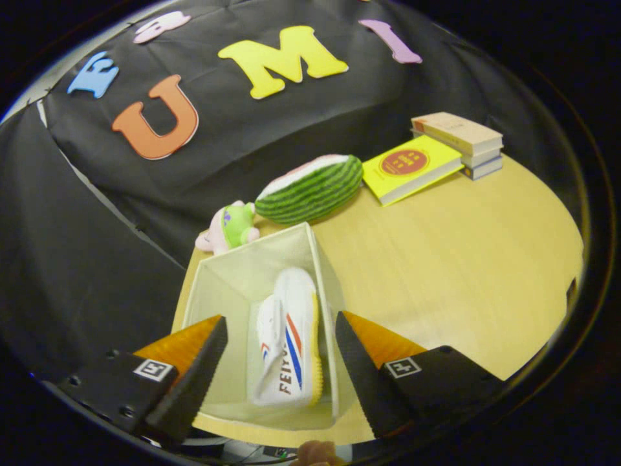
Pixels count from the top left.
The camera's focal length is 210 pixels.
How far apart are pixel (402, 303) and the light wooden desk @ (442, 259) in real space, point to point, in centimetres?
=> ~12.8 cm
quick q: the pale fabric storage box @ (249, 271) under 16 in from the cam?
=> yes
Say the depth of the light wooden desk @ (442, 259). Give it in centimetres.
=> ~33.4 cm
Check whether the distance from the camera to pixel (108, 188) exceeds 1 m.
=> no
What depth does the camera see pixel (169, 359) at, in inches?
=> ~2.7 in
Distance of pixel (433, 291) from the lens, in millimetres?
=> ~297 mm
